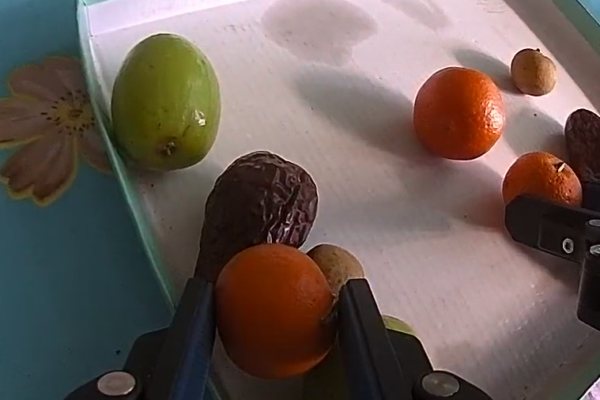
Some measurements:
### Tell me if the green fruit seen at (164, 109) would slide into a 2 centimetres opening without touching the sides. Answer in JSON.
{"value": false}

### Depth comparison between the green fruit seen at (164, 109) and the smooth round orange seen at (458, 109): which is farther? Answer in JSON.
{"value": "smooth round orange"}

